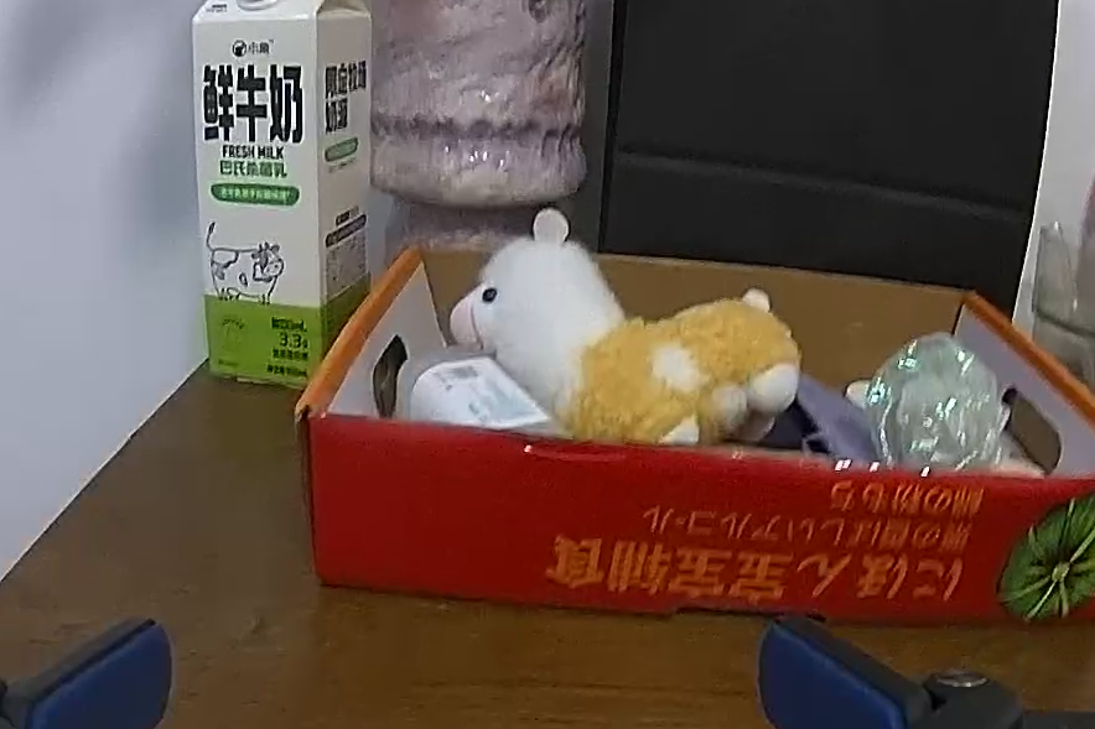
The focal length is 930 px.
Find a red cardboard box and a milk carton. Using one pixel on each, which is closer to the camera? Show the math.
Red cardboard box: pixel (424, 509), depth ≈ 31.5 cm
Milk carton: pixel (286, 40), depth ≈ 42.2 cm
Comparison: 31.5 < 42.2
Answer: red cardboard box
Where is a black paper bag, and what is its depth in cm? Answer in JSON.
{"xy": [830, 40], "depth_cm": 45.9}
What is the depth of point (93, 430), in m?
0.760
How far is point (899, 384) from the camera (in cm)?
33.9
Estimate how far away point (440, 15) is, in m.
0.465
